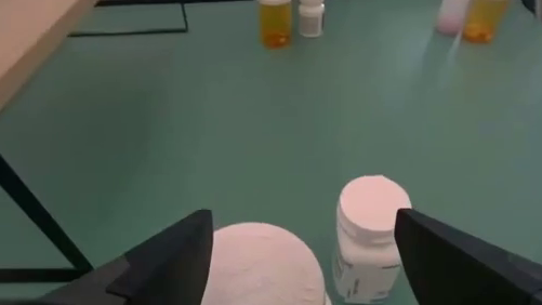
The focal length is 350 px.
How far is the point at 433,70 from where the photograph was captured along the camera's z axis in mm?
425

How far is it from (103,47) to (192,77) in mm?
169

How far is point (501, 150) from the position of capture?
12.89 inches

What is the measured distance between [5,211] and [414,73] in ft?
1.480

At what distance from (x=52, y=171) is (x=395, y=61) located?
1.335 ft

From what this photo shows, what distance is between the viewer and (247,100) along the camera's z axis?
40.4cm

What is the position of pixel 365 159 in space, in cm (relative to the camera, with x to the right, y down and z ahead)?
(8.9, 0.7, 32.9)

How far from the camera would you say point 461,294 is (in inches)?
2.90

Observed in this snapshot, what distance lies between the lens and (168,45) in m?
0.501

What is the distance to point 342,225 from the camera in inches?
7.65

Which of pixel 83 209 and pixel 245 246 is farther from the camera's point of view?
pixel 83 209

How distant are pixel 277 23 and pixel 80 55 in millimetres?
280

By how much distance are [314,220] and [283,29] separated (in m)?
0.285

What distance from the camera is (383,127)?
14.14 inches

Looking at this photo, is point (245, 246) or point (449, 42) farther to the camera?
point (449, 42)

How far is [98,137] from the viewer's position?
371 mm

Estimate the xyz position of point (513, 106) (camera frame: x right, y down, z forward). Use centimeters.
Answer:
(25.9, -4.9, 37.1)

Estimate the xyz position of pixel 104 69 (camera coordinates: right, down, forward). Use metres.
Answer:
(-0.220, -0.109, 0.465)

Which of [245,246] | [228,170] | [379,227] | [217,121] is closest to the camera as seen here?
[245,246]

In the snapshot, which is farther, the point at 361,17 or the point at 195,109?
the point at 361,17

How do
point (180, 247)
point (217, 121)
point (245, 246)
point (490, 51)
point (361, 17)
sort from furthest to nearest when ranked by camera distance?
1. point (361, 17)
2. point (490, 51)
3. point (217, 121)
4. point (245, 246)
5. point (180, 247)

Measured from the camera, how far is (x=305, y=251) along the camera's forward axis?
11.7 centimetres

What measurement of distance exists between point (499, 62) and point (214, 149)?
0.365 metres
